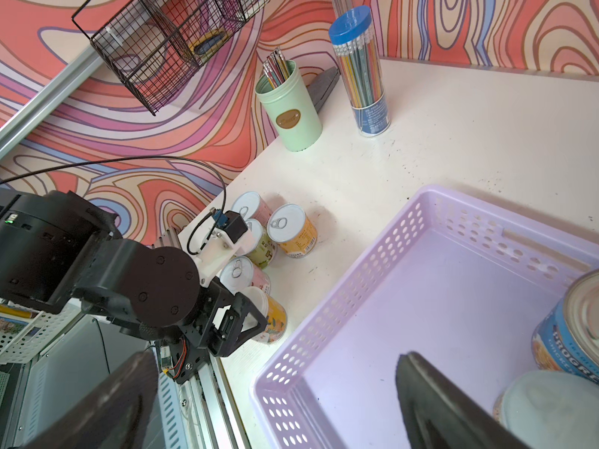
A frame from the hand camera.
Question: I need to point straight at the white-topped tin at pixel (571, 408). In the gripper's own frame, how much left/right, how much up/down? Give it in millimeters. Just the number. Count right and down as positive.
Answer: [+210, +104]

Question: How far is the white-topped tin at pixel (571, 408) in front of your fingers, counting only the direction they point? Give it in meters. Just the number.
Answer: 0.047

